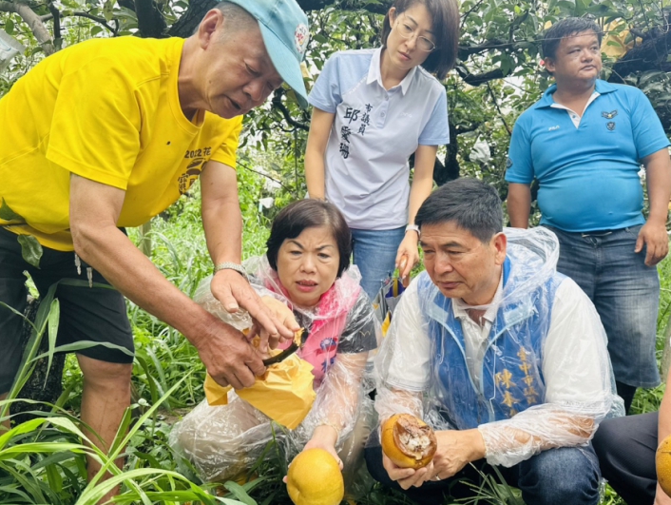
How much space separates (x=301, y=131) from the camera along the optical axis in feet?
15.8

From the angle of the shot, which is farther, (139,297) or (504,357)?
(504,357)

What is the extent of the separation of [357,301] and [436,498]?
0.76 m

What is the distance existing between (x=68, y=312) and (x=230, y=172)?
74 centimetres

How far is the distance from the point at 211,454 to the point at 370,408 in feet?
2.11

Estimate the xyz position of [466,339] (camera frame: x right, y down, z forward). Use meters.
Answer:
(0.46, 0.30, 2.10)

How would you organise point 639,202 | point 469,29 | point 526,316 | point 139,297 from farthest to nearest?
1. point 469,29
2. point 639,202
3. point 526,316
4. point 139,297

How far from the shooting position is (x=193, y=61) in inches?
67.7

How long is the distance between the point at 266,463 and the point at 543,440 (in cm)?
106

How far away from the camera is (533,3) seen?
10.5ft

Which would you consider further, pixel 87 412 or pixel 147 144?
pixel 87 412

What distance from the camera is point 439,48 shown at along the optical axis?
2.66 m

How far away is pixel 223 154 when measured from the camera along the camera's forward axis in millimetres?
2141

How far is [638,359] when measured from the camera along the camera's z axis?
9.22ft

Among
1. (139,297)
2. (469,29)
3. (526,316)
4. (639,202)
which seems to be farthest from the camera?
(469,29)

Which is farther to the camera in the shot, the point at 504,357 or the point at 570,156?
the point at 570,156

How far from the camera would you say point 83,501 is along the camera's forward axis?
1188mm

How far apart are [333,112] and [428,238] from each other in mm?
1081

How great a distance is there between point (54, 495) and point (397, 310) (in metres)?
1.23

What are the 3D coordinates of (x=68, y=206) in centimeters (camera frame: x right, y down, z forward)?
(-76, -13, 174)

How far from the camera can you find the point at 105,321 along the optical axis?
2.09 metres

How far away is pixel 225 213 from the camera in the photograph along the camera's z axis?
212 cm

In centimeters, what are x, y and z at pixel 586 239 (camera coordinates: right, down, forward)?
(119, -6, 283)
